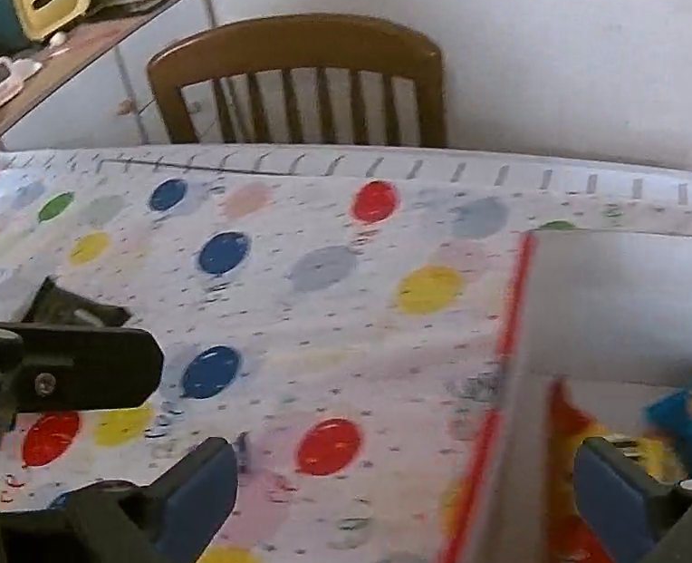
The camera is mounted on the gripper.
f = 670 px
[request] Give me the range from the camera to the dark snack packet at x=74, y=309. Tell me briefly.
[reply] I'd estimate 46.9 cm.
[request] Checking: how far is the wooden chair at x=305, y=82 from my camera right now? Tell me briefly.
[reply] It's 95.5 cm away.
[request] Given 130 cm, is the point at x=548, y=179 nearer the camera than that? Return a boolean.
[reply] True
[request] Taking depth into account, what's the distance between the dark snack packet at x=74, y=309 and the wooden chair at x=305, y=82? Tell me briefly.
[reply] They're about 59.1 cm apart.
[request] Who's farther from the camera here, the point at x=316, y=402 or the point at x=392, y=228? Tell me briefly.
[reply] The point at x=392, y=228 is more distant.
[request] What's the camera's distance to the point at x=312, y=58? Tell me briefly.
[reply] Estimated at 88.7 cm.
